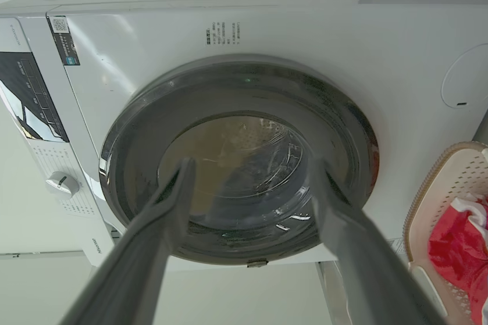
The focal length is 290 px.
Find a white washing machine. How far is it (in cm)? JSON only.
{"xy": [253, 72], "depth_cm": 37.7}
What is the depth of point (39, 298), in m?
1.295
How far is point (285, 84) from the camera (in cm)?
39.0
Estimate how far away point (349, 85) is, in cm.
45.2
